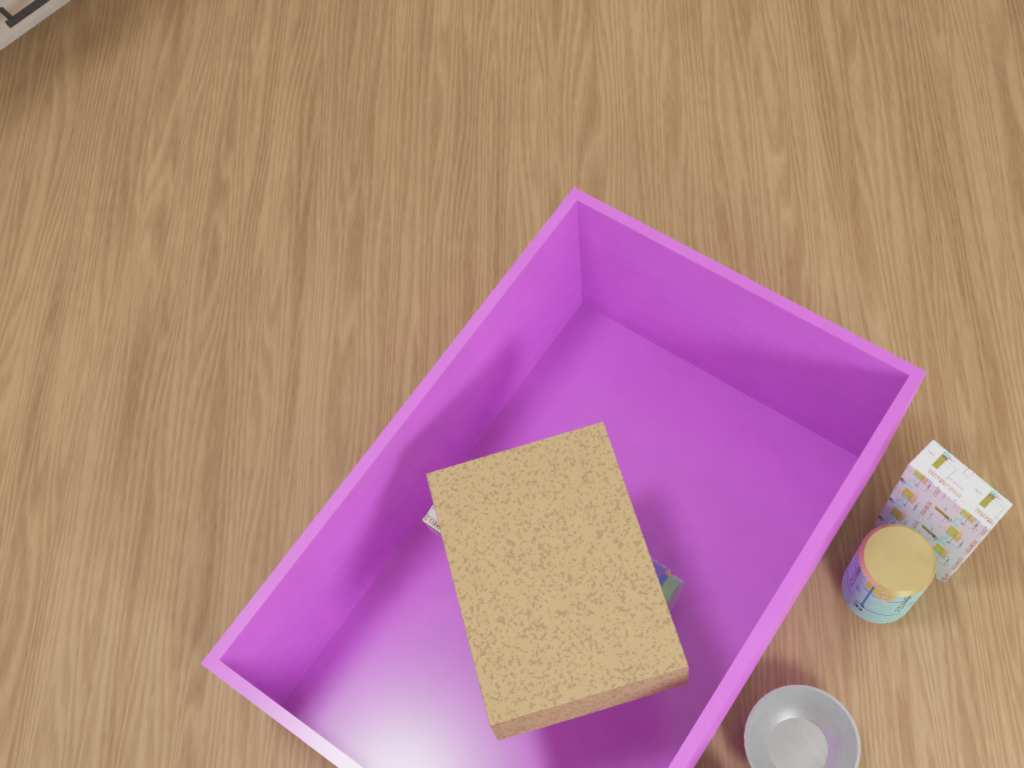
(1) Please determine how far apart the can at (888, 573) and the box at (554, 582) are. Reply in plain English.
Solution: About 1.1 feet.
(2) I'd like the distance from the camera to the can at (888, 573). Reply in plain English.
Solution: Around 3.9 feet.
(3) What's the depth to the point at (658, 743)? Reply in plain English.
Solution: It's 4.0 feet away.
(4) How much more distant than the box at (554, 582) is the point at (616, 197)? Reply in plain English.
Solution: I'd say 1.4 feet.
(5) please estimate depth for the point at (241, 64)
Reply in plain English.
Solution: It's about 5.5 feet away.
